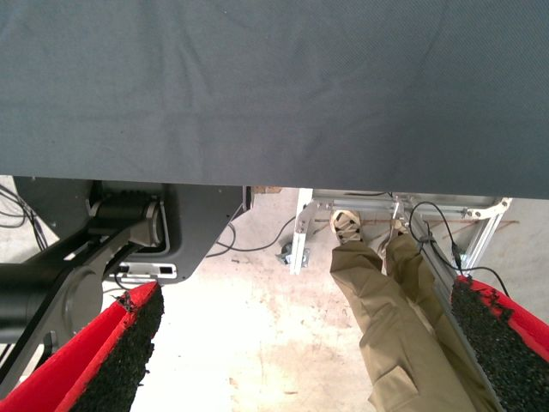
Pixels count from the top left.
**Which one is closer to the lens, the spot at pixel (15, 248) or the spot at pixel (361, 289), in this image?**
the spot at pixel (361, 289)

**Roughly how far is the spot at pixel (47, 325) from the spot at pixel (57, 286) in the actual scene? Give it in mm.**
60 millimetres

**Range to the spot at pixel (61, 115)? Give it in mm.**
226 millimetres

**does the spot at pixel (47, 325) exceed 1000 millimetres in distance from the camera**
no

**How distant is the spot at pixel (361, 289) from the spot at pixel (213, 182)? Give it in mm.**
851 millimetres

**Can you measure the spot at pixel (61, 115) to the spot at pixel (396, 150)? Give it in mm.**
240 millimetres

**Camera-to-spot at pixel (396, 150) range? Give it in mm.**
244 millimetres

